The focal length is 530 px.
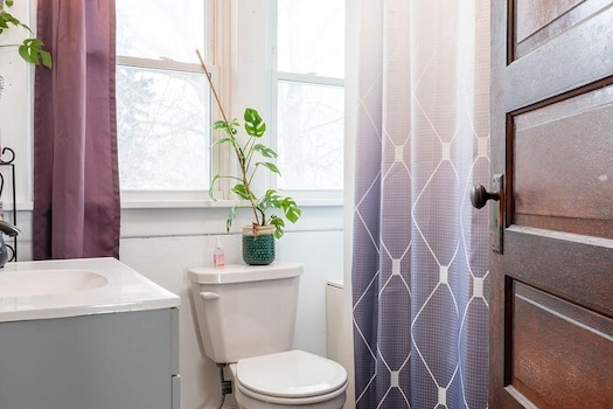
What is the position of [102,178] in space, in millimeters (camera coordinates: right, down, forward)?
(-720, -93, 1882)

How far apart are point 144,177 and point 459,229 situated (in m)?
1.25

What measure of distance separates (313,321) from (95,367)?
4.40 feet

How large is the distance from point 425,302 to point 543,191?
2.51 ft

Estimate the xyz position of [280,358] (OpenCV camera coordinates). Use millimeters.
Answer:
(-89, 536, 1849)

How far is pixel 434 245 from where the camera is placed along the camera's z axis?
4.87 feet

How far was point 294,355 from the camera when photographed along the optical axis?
1872 mm

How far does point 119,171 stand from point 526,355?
1.60 m

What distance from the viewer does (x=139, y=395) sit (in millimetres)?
1094

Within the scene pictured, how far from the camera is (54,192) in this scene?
1751 mm

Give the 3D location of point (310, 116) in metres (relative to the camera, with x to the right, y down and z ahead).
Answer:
(0.02, -0.40, 2.38)

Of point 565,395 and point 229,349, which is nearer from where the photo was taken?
point 565,395

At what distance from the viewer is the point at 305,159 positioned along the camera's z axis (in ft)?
7.81

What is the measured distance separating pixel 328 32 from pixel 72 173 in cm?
129

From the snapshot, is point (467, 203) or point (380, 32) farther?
point (380, 32)

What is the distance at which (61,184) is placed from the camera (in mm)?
1749

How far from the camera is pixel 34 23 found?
1804 mm

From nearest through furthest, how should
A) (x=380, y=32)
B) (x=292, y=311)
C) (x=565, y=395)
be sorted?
(x=565, y=395)
(x=380, y=32)
(x=292, y=311)

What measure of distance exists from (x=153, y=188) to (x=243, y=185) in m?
0.36

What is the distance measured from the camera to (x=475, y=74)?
1.33 m

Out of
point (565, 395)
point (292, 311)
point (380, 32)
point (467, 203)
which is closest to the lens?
point (565, 395)

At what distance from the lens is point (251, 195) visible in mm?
2043
